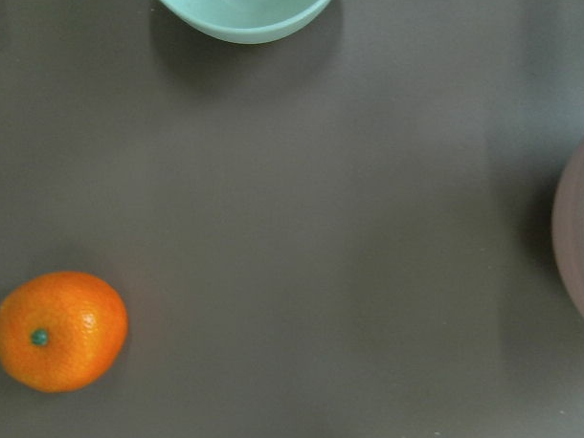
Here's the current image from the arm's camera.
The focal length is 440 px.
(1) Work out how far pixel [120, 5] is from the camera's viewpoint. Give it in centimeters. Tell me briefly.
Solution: In camera coordinates, pixel [120, 5] has a depth of 31.3 centimeters.
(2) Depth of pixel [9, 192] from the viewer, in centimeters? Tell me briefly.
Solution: The depth of pixel [9, 192] is 31.1 centimeters.
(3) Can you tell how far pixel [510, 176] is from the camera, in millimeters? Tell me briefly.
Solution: The distance between the lens and pixel [510, 176] is 301 millimeters.
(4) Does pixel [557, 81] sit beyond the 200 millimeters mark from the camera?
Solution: yep
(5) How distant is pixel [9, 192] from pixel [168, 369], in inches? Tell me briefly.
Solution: Measured in 3D, the distance from pixel [168, 369] to pixel [9, 192] is 6.5 inches.
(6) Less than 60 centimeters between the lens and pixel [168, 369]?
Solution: yep
